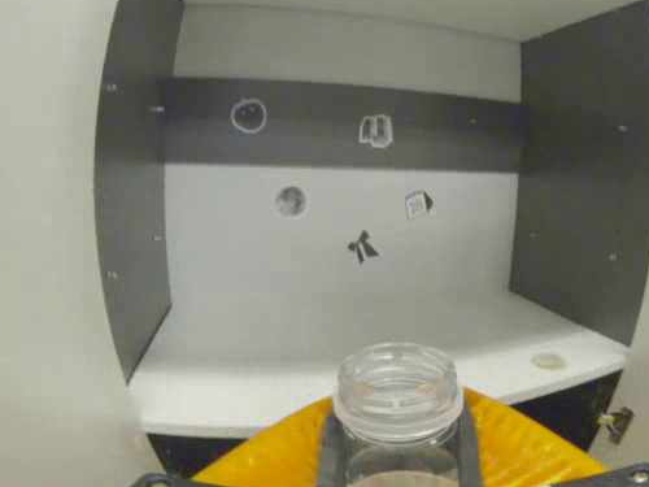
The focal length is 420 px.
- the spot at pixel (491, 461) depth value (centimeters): 9.5
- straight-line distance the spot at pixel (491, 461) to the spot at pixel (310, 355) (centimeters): 34.8
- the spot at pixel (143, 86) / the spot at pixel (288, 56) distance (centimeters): 21.6
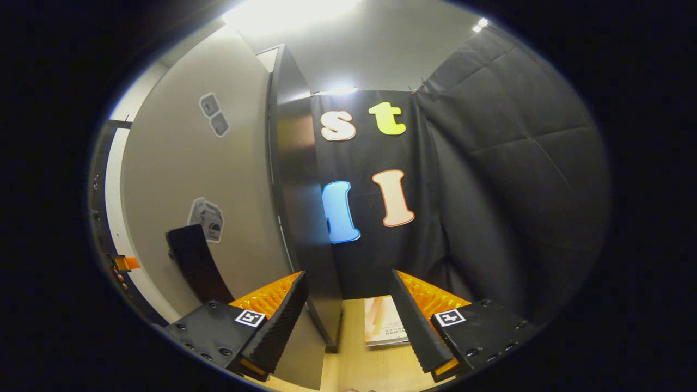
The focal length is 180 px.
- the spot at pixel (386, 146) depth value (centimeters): 89.9
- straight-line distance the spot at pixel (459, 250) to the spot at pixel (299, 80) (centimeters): 99.6
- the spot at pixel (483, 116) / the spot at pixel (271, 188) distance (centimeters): 73.5
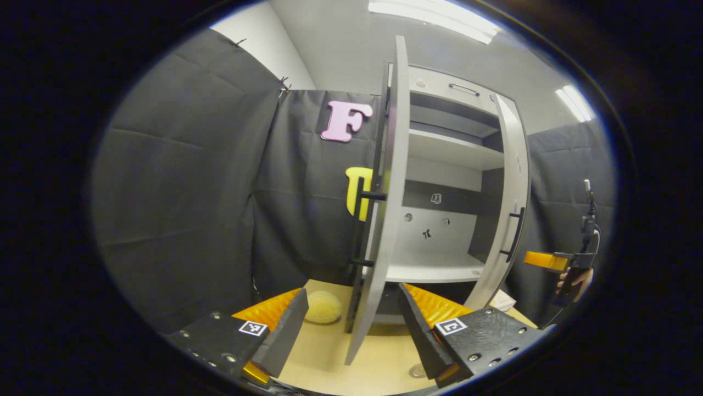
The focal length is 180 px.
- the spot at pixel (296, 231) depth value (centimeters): 101.8
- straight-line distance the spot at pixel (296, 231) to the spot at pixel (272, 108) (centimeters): 97.3
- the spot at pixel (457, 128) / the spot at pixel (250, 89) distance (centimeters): 118.6
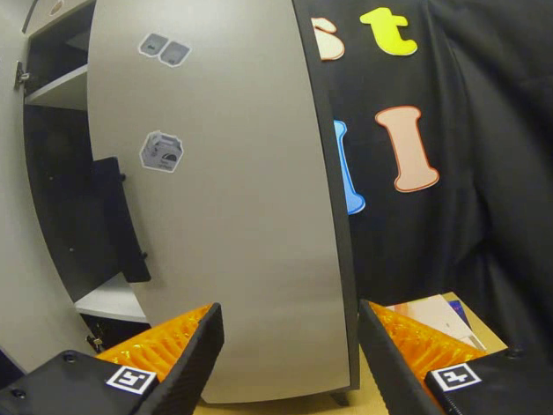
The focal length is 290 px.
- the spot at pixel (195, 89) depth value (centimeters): 26.3
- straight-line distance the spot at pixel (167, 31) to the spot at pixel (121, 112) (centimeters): 12.0
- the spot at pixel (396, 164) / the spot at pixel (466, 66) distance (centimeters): 50.7
